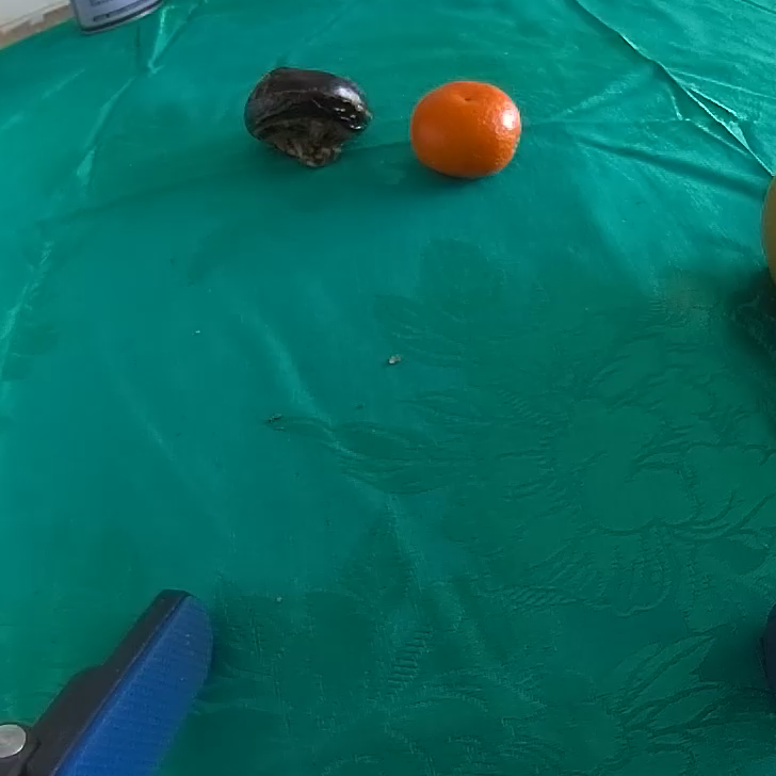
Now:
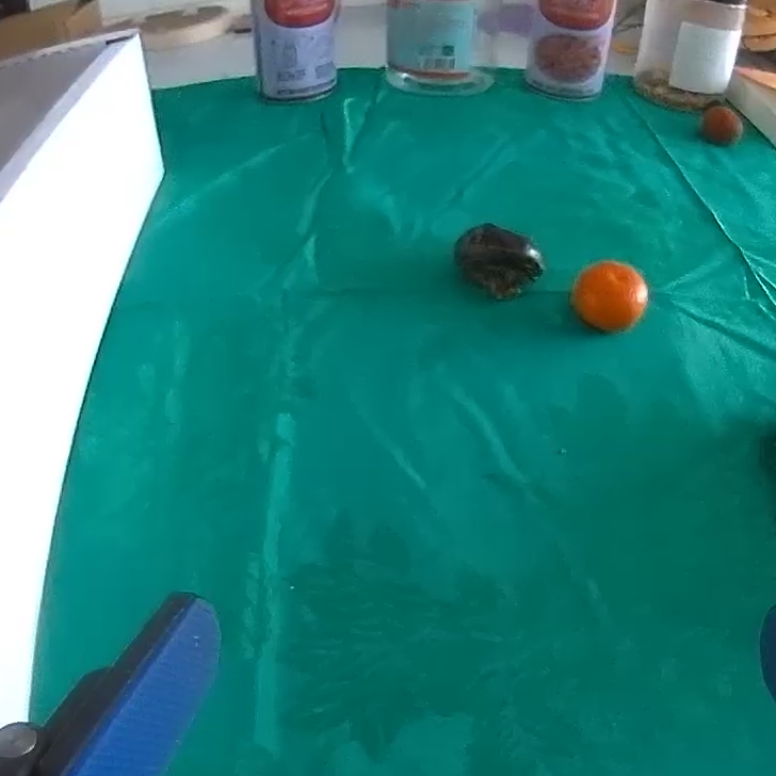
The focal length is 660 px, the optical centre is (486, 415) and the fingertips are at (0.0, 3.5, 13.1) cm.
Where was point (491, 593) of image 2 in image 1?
[268, 624]
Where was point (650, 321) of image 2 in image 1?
[535, 158]
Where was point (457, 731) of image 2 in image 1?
out of view
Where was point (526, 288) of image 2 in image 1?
[347, 144]
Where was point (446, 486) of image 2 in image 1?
[203, 448]
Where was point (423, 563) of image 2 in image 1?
[164, 581]
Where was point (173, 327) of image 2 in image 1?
out of view
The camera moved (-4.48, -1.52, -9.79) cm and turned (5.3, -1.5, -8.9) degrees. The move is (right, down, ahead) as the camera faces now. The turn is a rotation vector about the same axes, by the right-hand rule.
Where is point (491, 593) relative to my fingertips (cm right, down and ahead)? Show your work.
Match in image 1: (268, 624)
Lens distortion: significant, but it mostly cancels in the depth
Corrected for the turn = (268, 624) rotated by (-5.3, 1.5, 8.9) degrees = (245, 655)
Shift in x = 245 - 491 = -246 px
Pixels from centre = 245 - 486 = -241 px
Depth = (focal length * move right - pixels from centre * move ahead) / shift = (660 * (-4.48) - (-241) * (-9.79)) / (-246) = (-2956.8 - 2359.39) / (-246) = -5316.19 / (-246) = 21.6 cm
Right of the camera: about 0.2 cm
Down from the camera: about 6.0 cm
Offset = (right, down, depth) - fingertips = (0.2, 6.0, 21.6) - (0.0, 3.5, 13.1) = (0.2, 2.5, 8.5) cm
If I closed now, would that point be between the fingertips? no
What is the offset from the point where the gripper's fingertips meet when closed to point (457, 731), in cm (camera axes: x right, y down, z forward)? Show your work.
Match in image 1: out of view, so can't triangulate
Depth by eye: about 17.7 cm
Right of the camera: about -0.9 cm
Down from the camera: about 9.2 cm
Offset = (right, down, depth) - fingertips = (-0.9, 9.2, 17.7) - (0.0, 3.5, 13.1) = (-0.9, 5.7, 4.6) cm
If I closed now, would that point be between the fingertips? no
